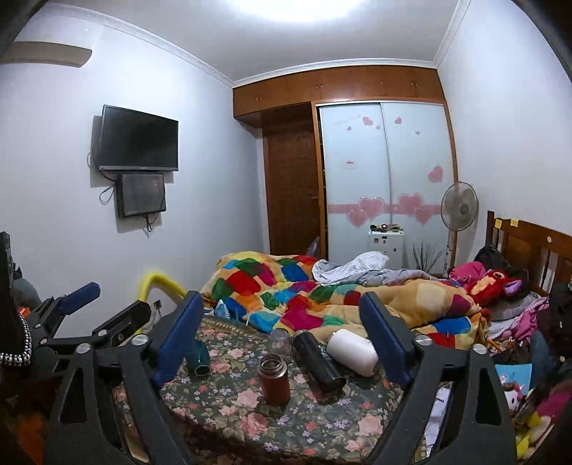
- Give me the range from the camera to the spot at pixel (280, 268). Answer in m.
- 1.32 m
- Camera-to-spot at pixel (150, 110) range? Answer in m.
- 1.35 m
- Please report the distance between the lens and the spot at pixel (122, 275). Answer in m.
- 1.22 m
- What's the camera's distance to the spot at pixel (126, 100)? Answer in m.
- 1.11 m
